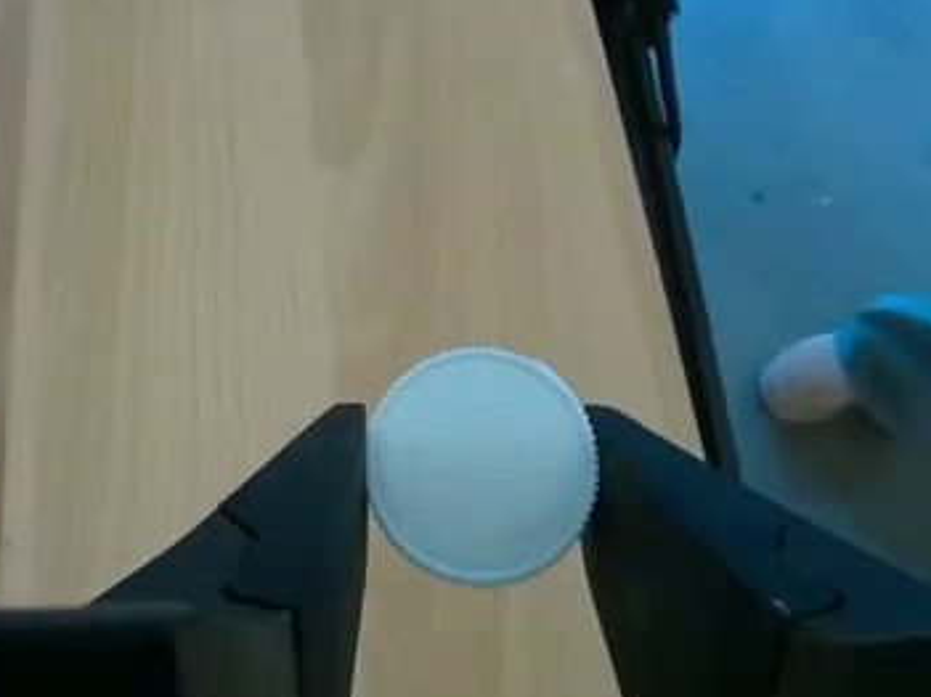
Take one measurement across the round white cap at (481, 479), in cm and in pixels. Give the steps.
Real size ≈ 2.6 cm
Endpoints: (481, 351), (481, 584)
Apparent size = 584 - 351 = 233 px
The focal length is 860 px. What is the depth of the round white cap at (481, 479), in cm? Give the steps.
Depth = focal length × real size / apparent size = 860 × 2.6 / 233 = 9.6 cm
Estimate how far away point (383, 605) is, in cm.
22.9
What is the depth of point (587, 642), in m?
0.228
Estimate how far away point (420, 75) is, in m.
0.295
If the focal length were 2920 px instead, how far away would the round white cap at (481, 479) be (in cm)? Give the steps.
Depth = focal length × real size / apparent size = 2920 × 2.6 / 233 = 32.6 cm
